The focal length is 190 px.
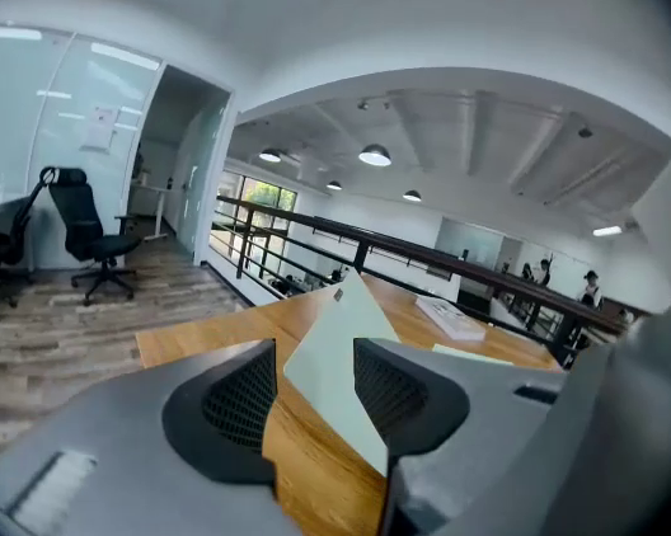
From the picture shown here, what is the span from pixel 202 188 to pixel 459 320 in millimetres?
2799

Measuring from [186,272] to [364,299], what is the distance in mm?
2464

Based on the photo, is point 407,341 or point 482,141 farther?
point 482,141

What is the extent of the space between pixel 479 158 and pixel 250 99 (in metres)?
5.568

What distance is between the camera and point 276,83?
1.499m

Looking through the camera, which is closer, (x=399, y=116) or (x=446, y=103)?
(x=446, y=103)

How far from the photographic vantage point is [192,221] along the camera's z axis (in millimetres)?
2187

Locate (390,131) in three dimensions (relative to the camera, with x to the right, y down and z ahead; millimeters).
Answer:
(1438, -3355, 3997)

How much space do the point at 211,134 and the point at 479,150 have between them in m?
5.778

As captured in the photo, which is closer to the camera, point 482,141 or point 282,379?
point 282,379

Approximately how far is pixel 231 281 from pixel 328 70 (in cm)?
235.5

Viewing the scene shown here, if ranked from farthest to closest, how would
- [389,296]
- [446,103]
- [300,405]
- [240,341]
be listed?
[446,103], [389,296], [240,341], [300,405]

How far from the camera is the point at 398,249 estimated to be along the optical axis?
3.693 feet

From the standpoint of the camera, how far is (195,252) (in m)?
2.159

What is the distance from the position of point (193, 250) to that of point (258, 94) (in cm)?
220.2

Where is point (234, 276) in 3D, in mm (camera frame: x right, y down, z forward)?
(-1206, 117, 2119)

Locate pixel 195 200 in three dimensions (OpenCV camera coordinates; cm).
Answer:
(-193.3, -90.9, 213.6)

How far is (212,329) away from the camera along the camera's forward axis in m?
0.326

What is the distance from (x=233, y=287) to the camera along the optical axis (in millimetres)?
1968

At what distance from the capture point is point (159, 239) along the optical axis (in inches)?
101.80

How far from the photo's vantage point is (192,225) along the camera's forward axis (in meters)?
2.191

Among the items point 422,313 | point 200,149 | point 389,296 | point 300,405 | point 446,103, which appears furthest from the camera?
point 446,103

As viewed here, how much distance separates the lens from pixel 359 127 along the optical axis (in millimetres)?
4115
